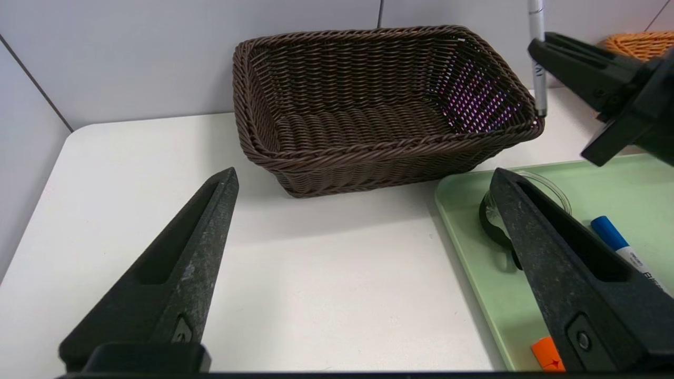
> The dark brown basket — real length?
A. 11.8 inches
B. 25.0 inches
A
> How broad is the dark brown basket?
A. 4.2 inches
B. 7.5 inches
B
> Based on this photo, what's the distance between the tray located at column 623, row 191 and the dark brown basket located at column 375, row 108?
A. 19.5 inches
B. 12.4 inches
B
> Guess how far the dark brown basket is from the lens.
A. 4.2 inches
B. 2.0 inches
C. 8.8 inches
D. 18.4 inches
D
